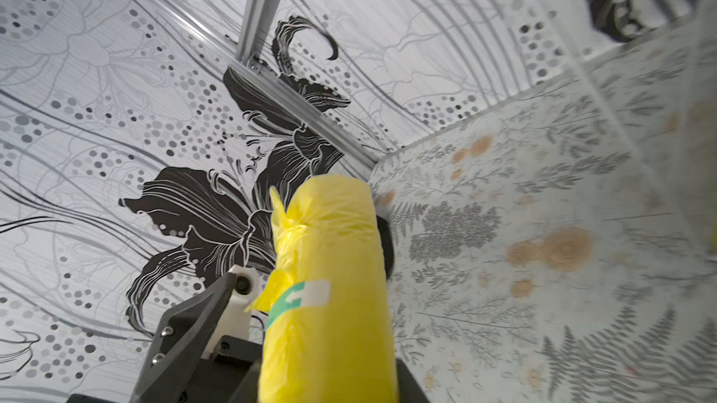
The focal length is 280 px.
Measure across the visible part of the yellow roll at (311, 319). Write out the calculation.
Actual size ≈ 3.9 cm
Edges: (268, 319), (390, 319)
Size in pixels = 390 − 268 = 122 px
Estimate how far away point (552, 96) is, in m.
0.379
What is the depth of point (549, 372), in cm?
24.4
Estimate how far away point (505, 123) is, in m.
0.431
